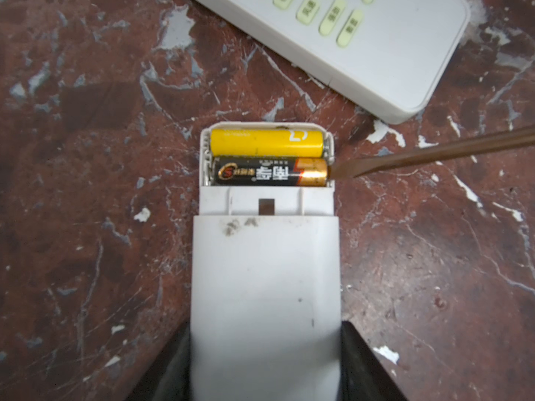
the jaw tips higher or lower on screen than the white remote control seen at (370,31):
lower
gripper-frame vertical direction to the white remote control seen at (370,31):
up
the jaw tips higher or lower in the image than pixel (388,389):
higher
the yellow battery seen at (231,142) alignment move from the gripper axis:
left by 1.3 centimeters and up by 6.2 centimeters
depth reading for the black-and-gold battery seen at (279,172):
9.3 centimeters
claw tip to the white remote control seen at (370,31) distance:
11.8 centimeters
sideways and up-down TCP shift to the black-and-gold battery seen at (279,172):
right by 0.5 centimeters and up by 5.3 centimeters
